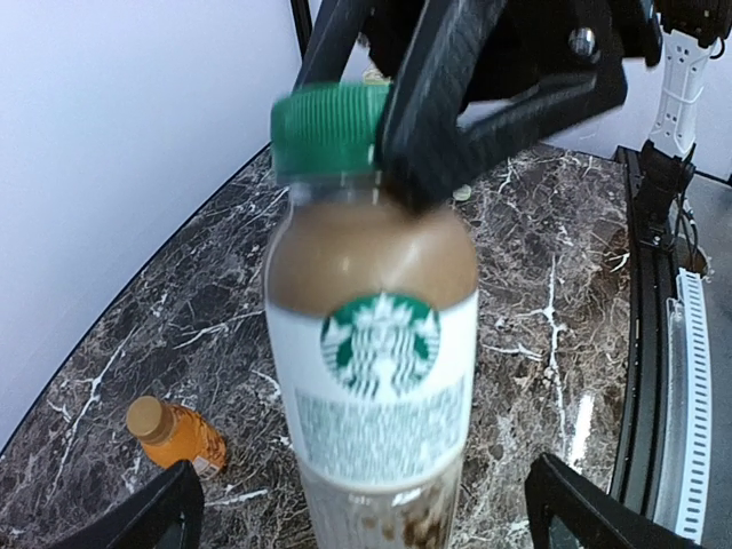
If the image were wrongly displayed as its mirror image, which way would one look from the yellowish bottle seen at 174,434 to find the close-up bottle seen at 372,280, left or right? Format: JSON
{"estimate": "left"}
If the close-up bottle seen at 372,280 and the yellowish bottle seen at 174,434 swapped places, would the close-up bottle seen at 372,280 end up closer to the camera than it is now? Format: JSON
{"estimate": "no"}
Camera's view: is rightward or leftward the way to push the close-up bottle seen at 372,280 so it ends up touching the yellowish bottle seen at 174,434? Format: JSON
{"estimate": "leftward"}
